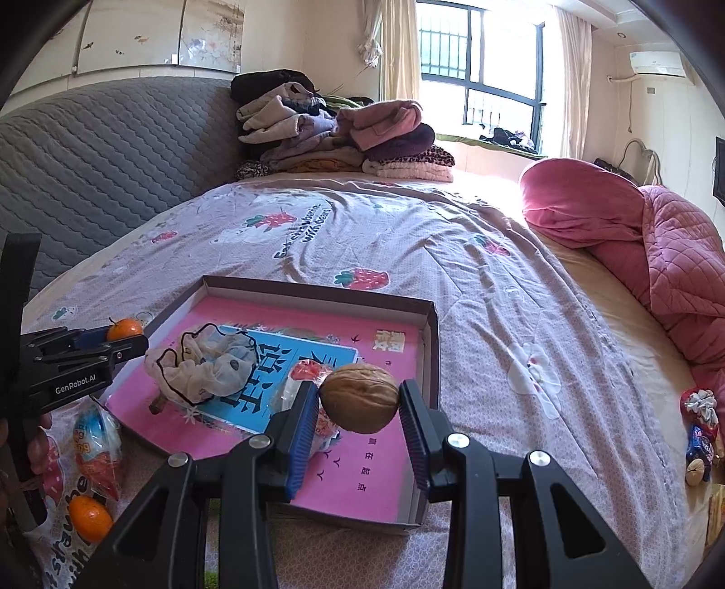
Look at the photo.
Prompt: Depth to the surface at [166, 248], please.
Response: ~0.463 m.

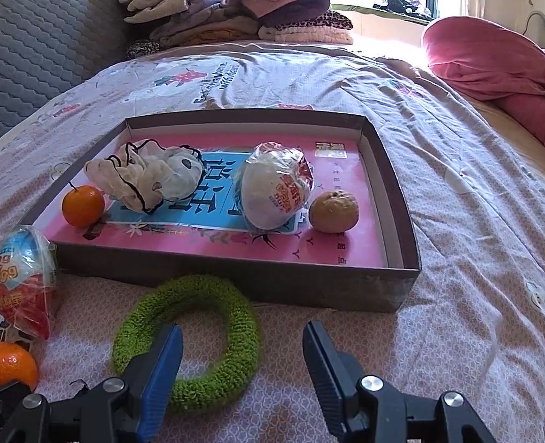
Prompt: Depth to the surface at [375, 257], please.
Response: ~0.181 m.

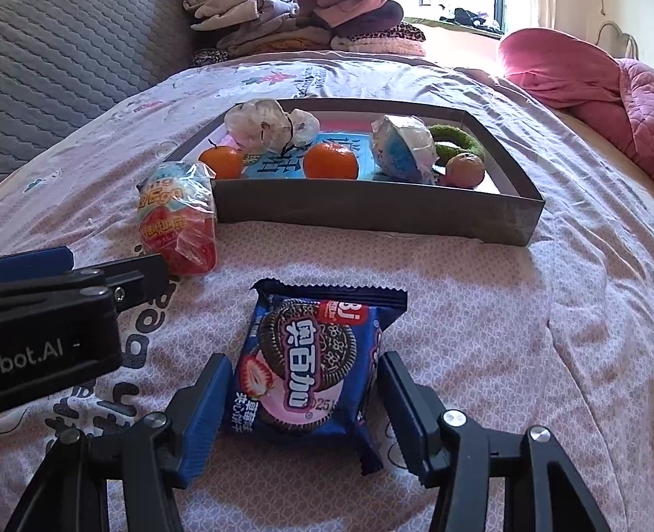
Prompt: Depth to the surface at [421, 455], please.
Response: ~0.067 m.

